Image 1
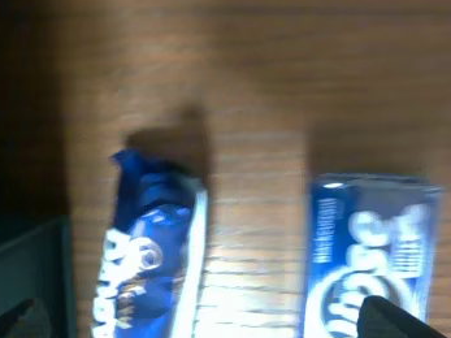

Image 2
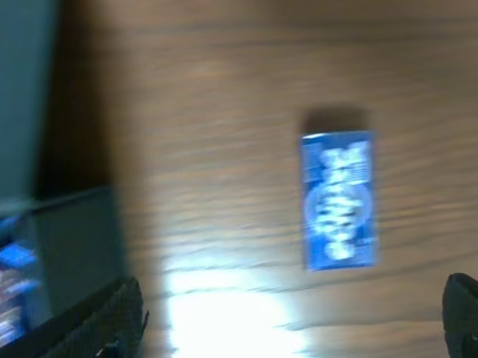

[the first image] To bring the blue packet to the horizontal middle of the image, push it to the right.
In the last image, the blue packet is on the right.
